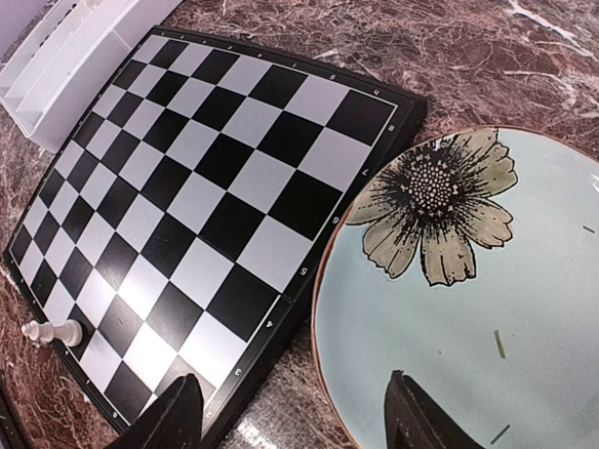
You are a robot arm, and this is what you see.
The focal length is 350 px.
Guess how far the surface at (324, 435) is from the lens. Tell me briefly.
The surface at (324, 435) is at a depth of 16.7 centimeters.
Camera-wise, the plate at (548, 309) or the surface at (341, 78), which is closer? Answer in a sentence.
From the camera's viewpoint, the closer of the plate at (548, 309) and the surface at (341, 78) is the plate at (548, 309).
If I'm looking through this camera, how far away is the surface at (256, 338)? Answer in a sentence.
In camera coordinates, the surface at (256, 338) has a depth of 17.8 centimeters.
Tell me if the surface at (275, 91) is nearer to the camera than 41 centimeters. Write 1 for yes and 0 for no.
1
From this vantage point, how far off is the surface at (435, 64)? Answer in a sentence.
From where the picture was taken, the surface at (435, 64) is about 21.7 centimeters away.
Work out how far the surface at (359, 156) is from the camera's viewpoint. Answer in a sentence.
The surface at (359, 156) appears at a camera distance of 19.4 centimeters.
